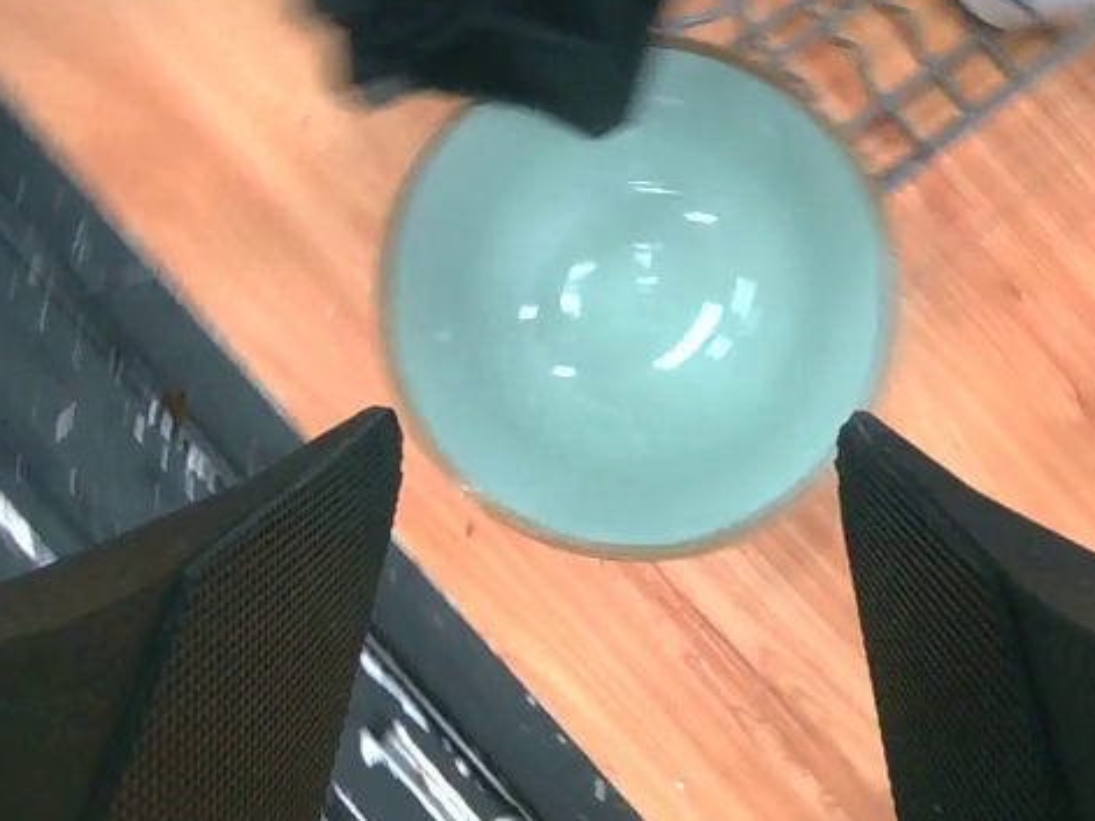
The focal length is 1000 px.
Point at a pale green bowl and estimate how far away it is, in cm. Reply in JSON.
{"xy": [640, 291], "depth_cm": 25.8}
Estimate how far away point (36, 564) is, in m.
0.360
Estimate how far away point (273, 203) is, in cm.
39.7
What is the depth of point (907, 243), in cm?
43.1
